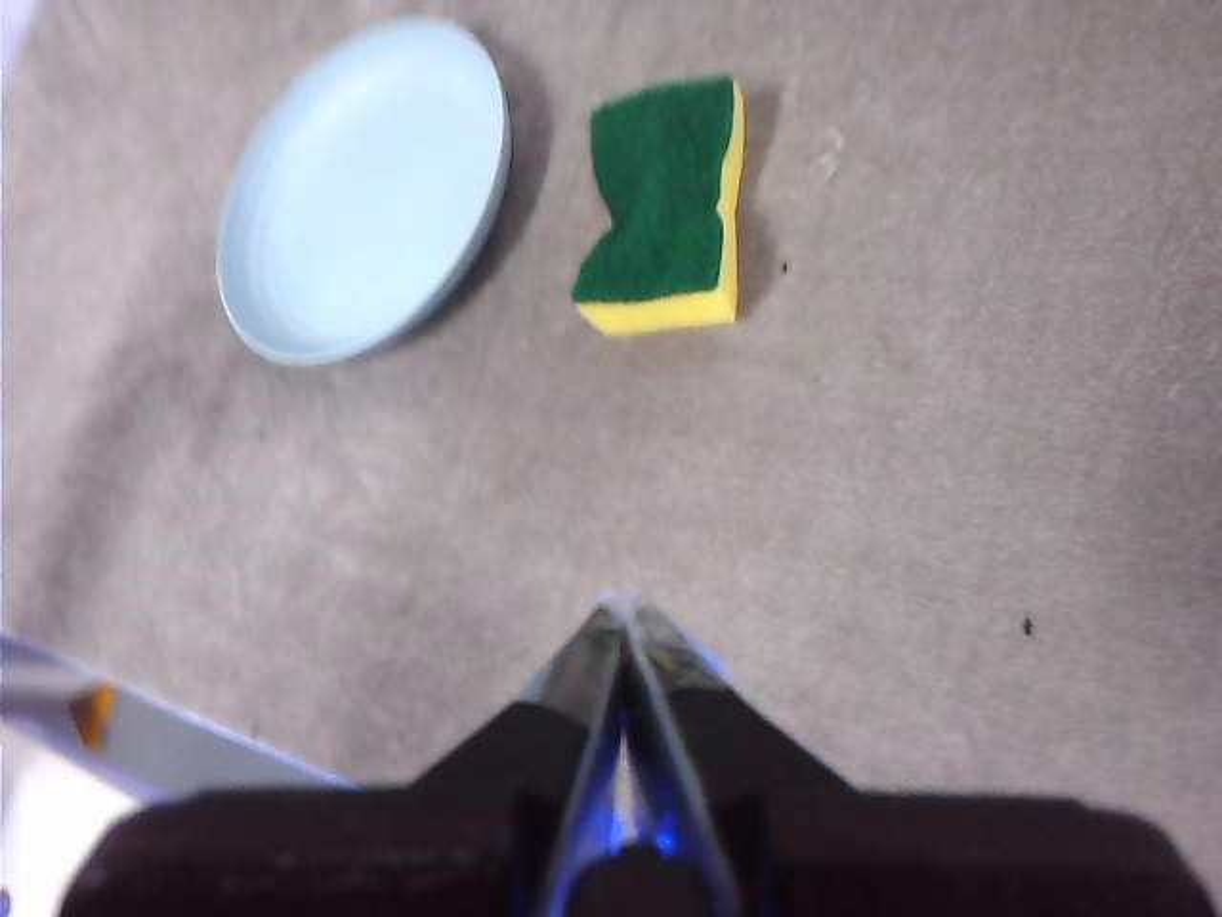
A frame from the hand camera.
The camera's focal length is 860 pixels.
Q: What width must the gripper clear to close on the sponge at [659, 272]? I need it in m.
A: Probably around 0.054 meters.
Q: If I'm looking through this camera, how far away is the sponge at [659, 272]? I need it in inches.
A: I'd say 13.4 inches.
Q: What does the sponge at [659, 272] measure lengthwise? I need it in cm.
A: Roughly 10.3 centimeters at its longest.
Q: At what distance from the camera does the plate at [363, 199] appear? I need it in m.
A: That's 0.476 meters.
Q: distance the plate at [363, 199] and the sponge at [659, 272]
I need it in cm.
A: They're about 21.9 centimeters apart.
